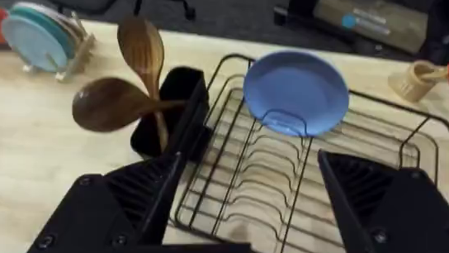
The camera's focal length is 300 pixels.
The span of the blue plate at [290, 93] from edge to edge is 17.4 centimeters.
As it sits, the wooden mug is 7.8 centimeters tall.
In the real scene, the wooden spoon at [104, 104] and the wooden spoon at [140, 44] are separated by 12.1 centimeters, point to point.
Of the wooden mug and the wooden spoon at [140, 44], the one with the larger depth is the wooden mug.
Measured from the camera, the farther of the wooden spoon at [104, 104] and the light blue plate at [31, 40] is the light blue plate.
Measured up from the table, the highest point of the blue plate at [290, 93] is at 15.1 centimeters.
